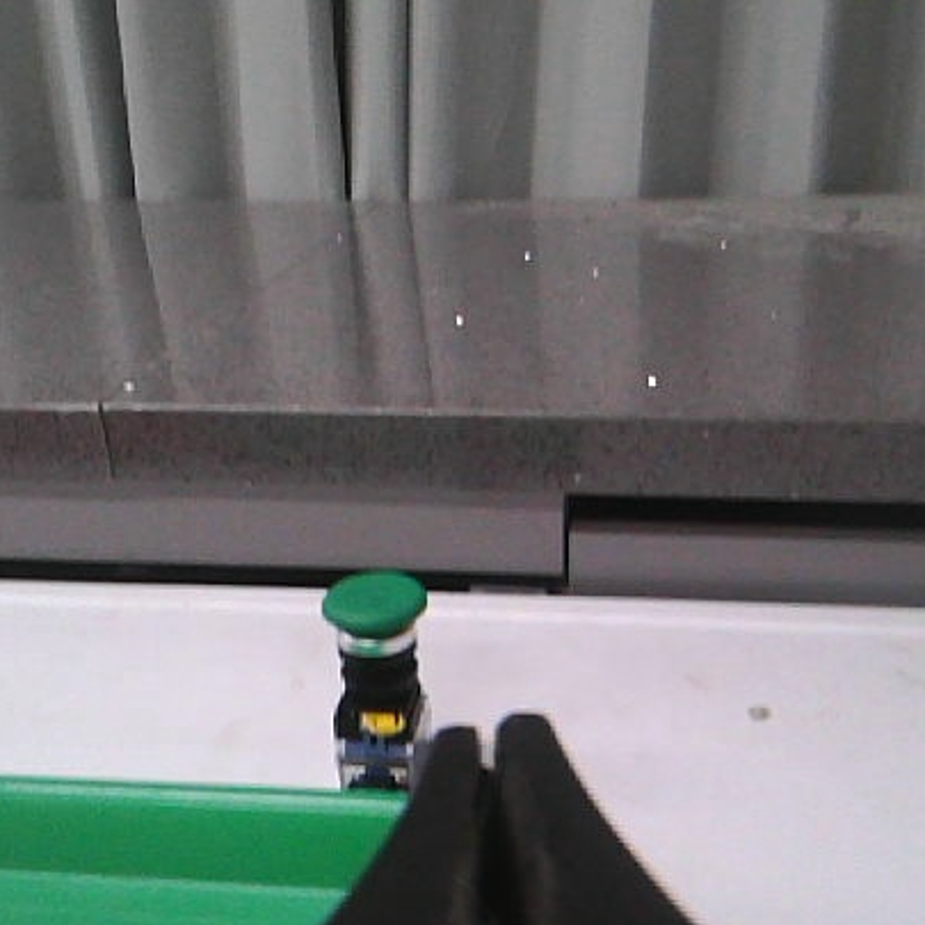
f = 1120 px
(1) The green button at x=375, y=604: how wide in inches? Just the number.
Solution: 1.4
